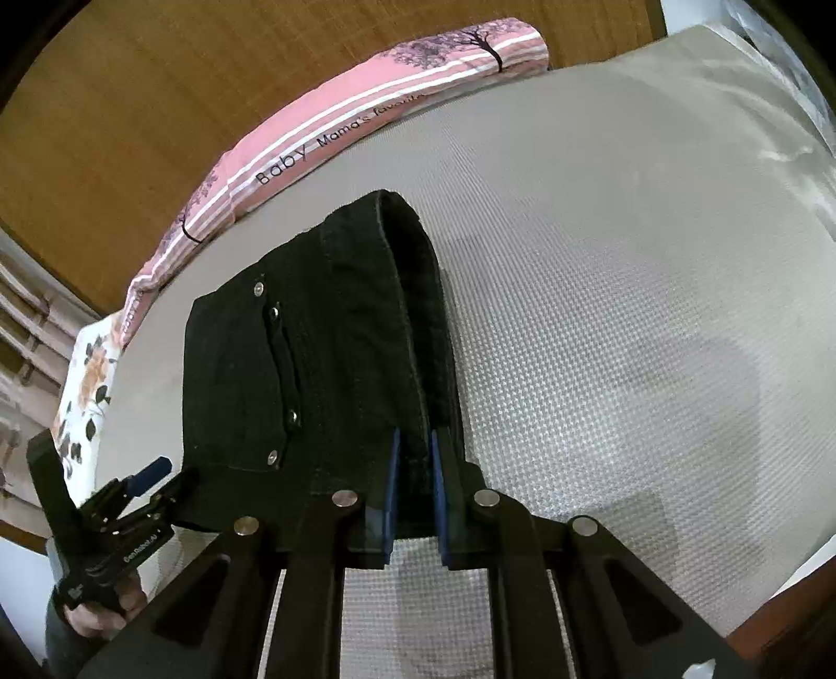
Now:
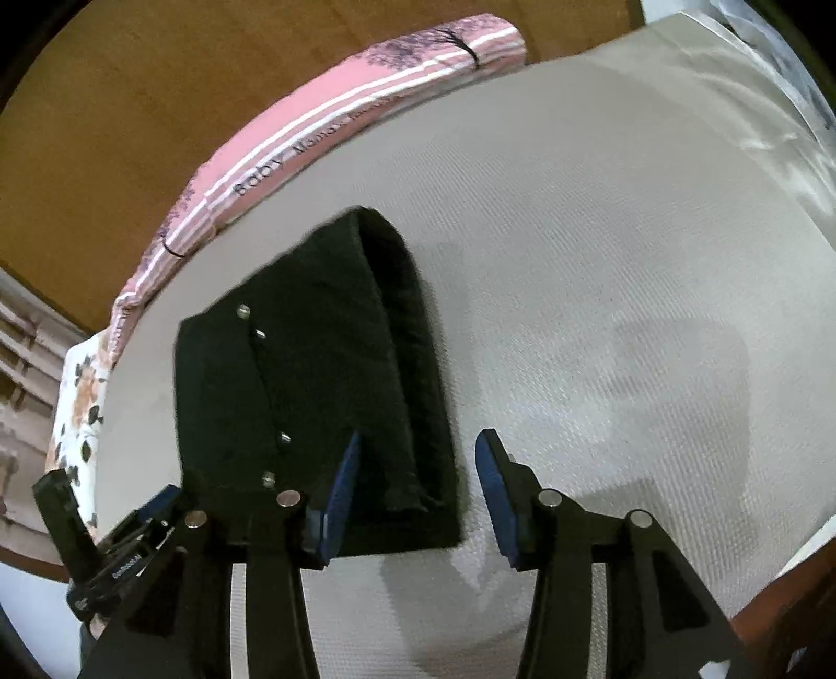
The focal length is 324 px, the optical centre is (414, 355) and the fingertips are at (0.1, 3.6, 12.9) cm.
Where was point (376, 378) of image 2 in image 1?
[394, 364]
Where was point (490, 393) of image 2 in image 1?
[503, 385]
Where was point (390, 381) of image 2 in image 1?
[407, 367]
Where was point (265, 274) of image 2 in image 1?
[283, 251]
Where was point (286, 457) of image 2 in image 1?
[298, 440]
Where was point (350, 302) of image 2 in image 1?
[369, 284]
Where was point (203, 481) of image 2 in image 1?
[208, 461]
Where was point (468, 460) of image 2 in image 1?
[479, 453]
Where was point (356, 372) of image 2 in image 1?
[373, 356]
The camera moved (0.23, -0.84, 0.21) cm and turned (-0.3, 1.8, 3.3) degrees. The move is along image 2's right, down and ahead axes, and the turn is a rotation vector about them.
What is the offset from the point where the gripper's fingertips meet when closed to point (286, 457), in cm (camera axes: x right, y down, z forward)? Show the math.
Match in image 1: (298, 440)
Lens distortion: too large to triangulate
Estimated depth ≈ 15.9 cm
Right of the camera ≈ -6.9 cm
Down from the camera ≈ 5.5 cm
From the fingertips = (right, down, depth) - fingertips = (-6.9, 5.5, 15.9) - (0.1, 3.6, 12.9) = (-7.0, 1.9, 3.0) cm
Between the fingers? no
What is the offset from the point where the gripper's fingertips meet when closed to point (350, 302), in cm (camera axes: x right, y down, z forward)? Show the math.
Match in image 1: (369, 284)
Lens distortion: small
Without the rotation = (369, 284) rotated by (0.3, -1.8, -3.3) degrees = (354, 285)
Shift in y = 285 - 302 = -17 px
Pixels from centre = 285 - 355 = -70 px
Depth = (focal length · move down - pixels from centre · move ahead) / shift = (324 · (-0.84) - (-70) · 0.21) / (-17) = (-272.16 - (-14.7)) / (-17) = -257.46 / (-17) = 15.1 cm
Right of the camera ≈ -3.1 cm
Down from the camera ≈ -2.6 cm
From the fingertips = (right, down, depth) - fingertips = (-3.1, -2.6, 15.1) - (0.1, 3.6, 12.9) = (-3.2, -6.2, 2.2) cm
Between the fingers? no
